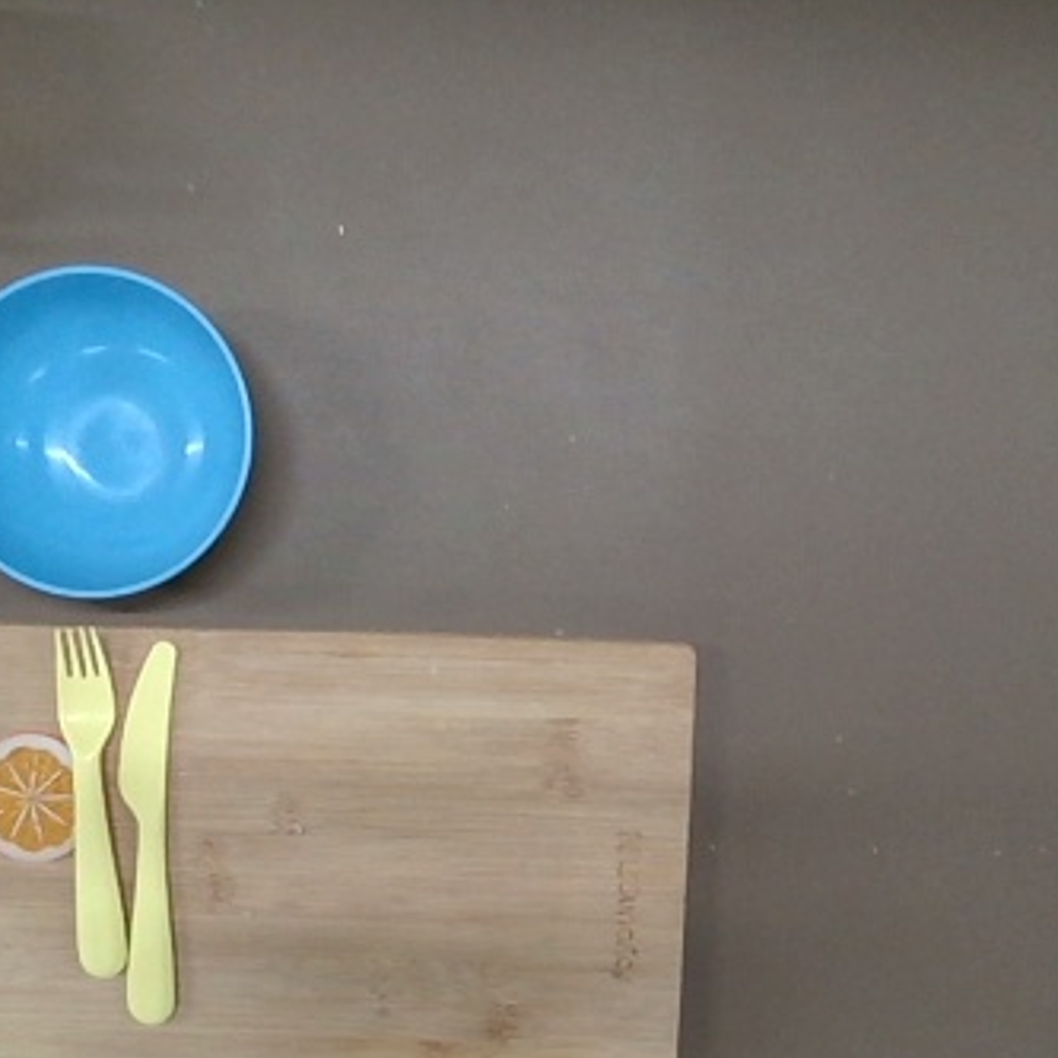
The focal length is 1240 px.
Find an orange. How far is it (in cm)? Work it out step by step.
Pixel: (23, 808)
Endpoints: (22, 735), (22, 859)
Apparent size = 859 - 735 = 124 px
Actual size ≈ 5.7 cm
Depth = focal length · actual size / apparent size = 1240 · 5.7 / 124 = 57.0 cm
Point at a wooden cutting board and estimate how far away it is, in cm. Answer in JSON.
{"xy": [427, 830], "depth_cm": 55.5}
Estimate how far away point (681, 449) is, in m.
0.553
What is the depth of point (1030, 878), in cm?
56.2
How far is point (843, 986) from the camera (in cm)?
56.8
